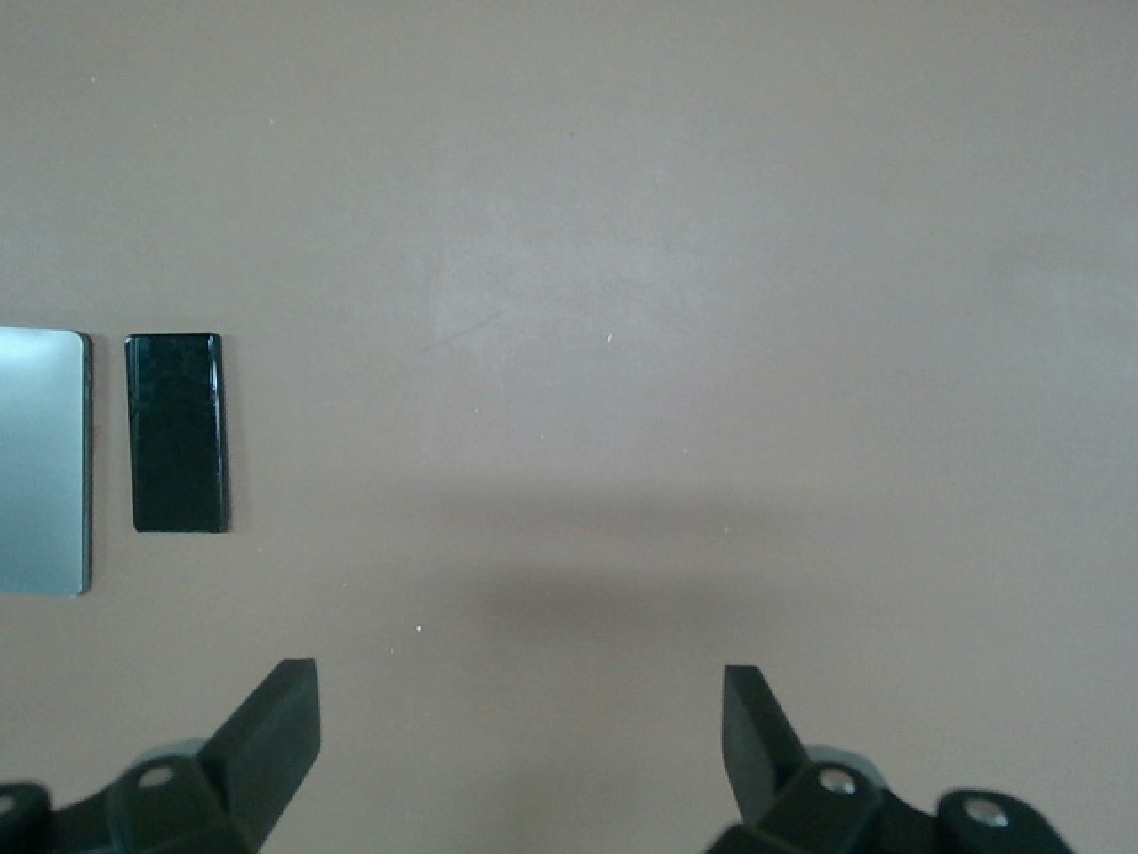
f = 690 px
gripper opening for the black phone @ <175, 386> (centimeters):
7.3
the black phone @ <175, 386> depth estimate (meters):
0.531
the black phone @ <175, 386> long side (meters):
0.153
